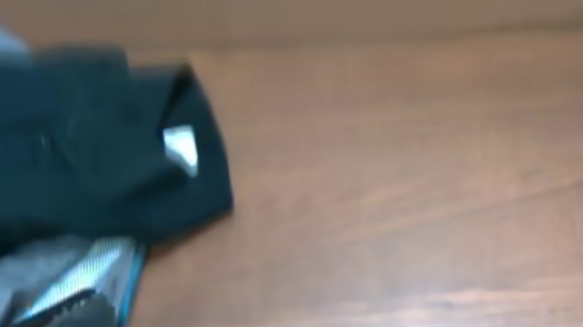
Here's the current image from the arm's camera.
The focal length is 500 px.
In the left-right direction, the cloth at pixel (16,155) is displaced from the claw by 240 mm left.
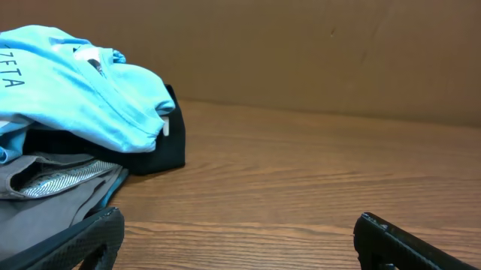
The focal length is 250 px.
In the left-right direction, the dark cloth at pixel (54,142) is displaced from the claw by 207 mm left.
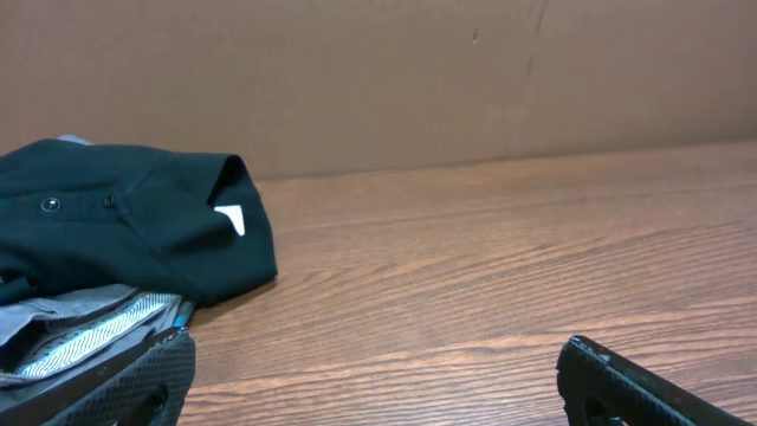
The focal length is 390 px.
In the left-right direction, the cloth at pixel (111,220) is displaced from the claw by 209 mm left.
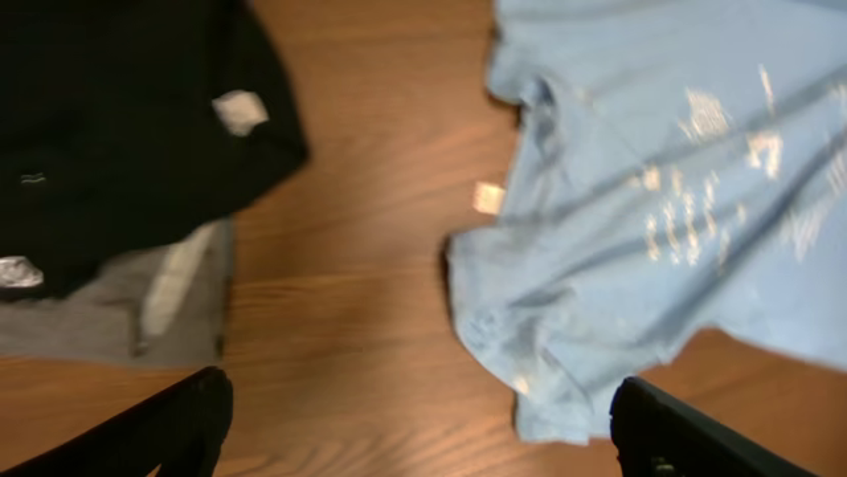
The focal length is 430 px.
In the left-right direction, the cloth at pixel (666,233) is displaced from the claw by 249 mm right.
